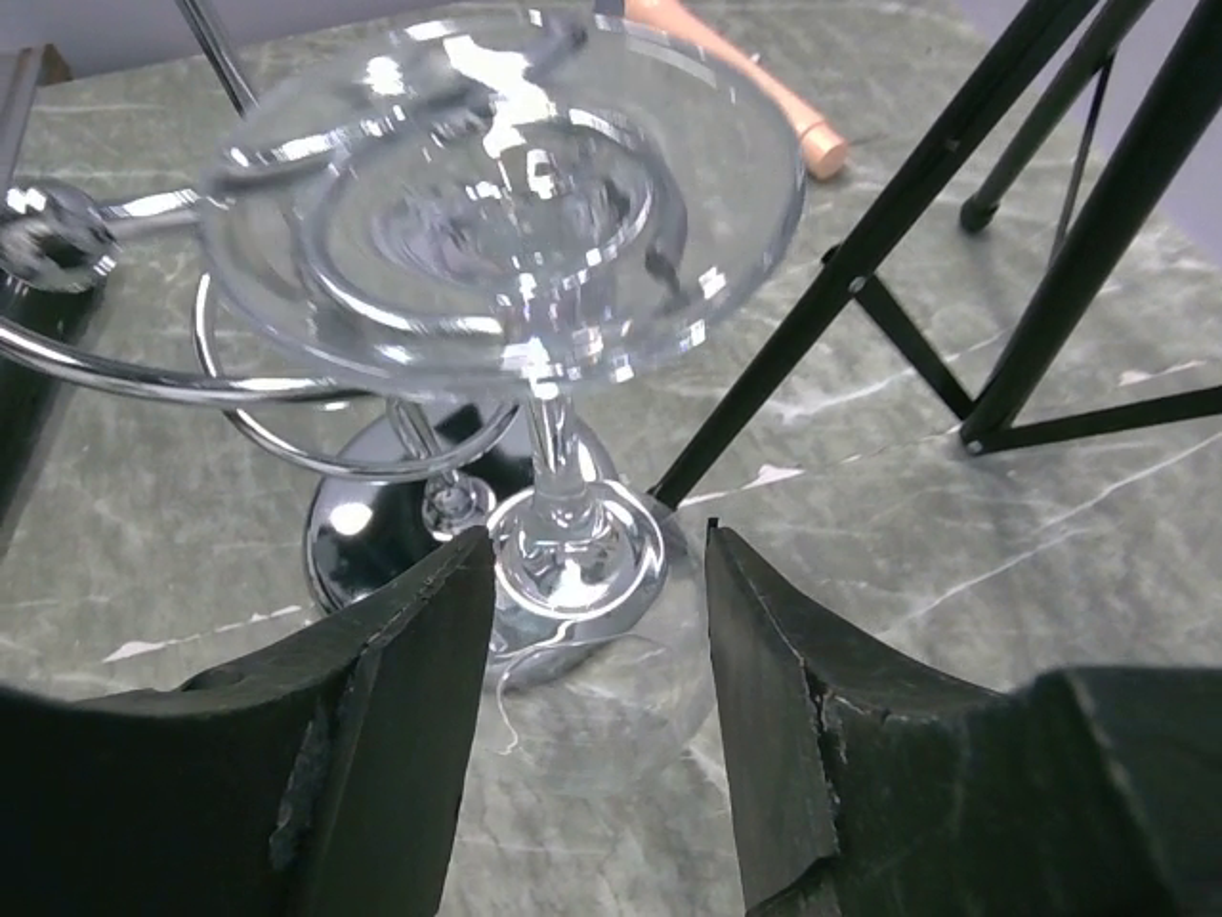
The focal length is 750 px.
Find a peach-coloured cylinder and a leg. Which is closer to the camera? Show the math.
Peach-coloured cylinder: pixel (825, 151), depth ≈ 45.0 cm
Leg: pixel (1180, 104), depth ≈ 20.4 cm
Depths: 20.4 < 45.0
Closer: leg
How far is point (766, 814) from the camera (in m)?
0.085
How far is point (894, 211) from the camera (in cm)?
21.2
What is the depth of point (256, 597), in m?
0.341
